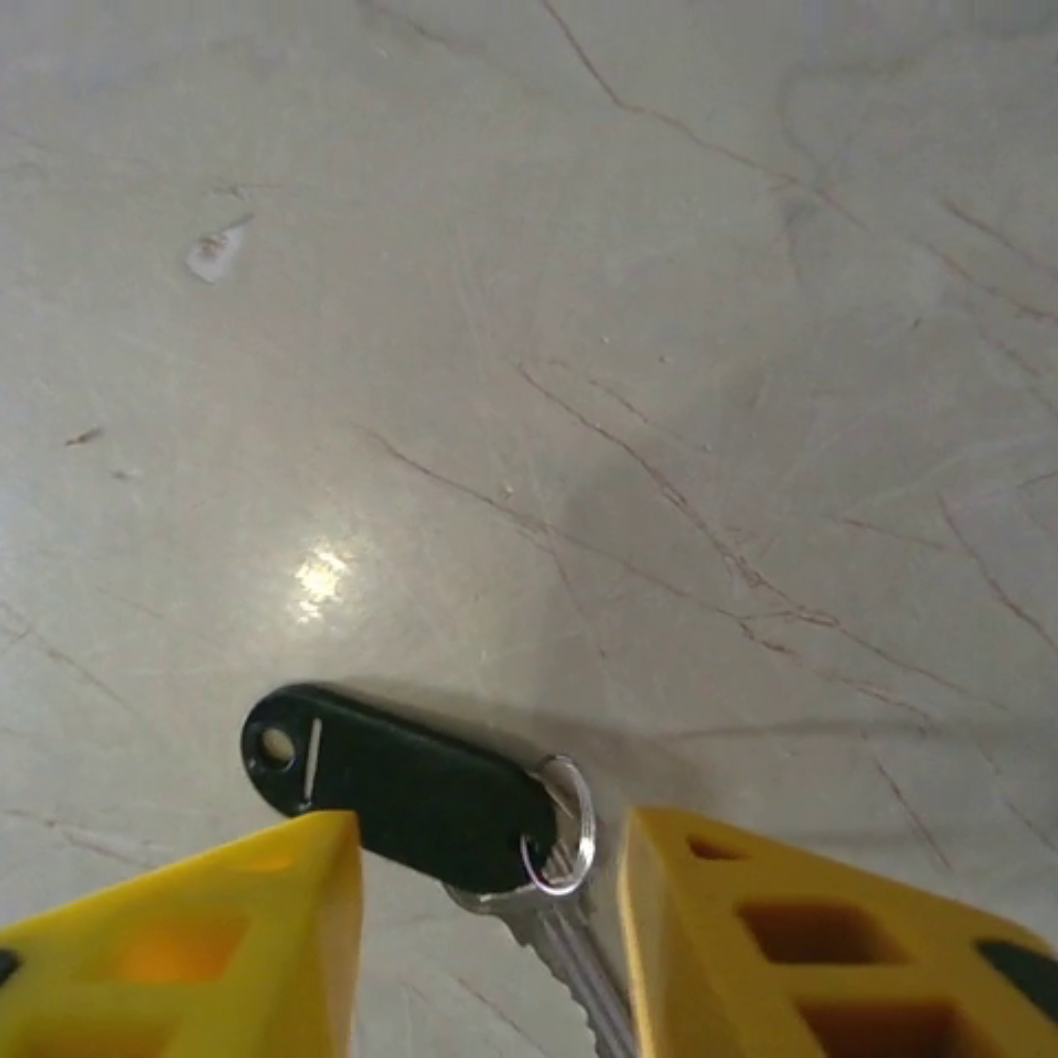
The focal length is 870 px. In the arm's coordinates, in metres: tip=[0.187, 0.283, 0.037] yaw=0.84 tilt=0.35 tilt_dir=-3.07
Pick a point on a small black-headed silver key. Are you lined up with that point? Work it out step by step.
Small black-headed silver key: at (408, 790)
Where the gripper would land: (539, 744)
Error right in the picture ≈ -0.018 m
Error up in the picture ≈ -0.008 m
Picture right, in the arm's axes = (cos(yaw), sin(yaw)) = (cos(0.84), sin(0.84)) = (0.667, 0.745)
Picture up, in the arm's axes = (-sin(yaw), cos(yaw)) = (-0.745, 0.667)
Move = error right × picture right + error up × picture up = -0.018 × (0.667, 0.745) + (-0.008) × (-0.745, 0.667) = (-0.006, -0.019) m
New position = tip + move = (0.187, 0.283) + (-0.006, -0.019) = (0.181, 0.264) m
Distance to move = √((-0.006)² + (-0.019)²) = 0.01992 m
Lined up (within 0.02 m)? 0.01992 < 0.02, so yes
